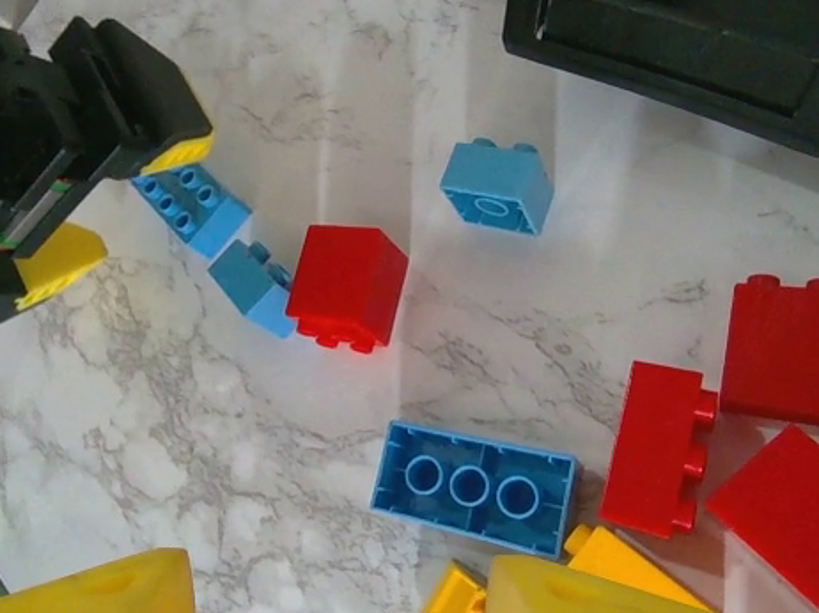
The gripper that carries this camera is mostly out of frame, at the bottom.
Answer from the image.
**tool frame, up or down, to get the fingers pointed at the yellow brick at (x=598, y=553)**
down

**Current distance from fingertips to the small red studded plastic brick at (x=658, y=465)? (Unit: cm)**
13.6 cm

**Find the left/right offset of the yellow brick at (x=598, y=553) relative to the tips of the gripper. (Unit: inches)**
2.8 in to the right

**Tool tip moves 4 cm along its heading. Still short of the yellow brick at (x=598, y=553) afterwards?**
yes

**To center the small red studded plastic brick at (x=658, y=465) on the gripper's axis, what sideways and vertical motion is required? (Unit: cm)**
8.9 cm to the right, then 4.7 cm down

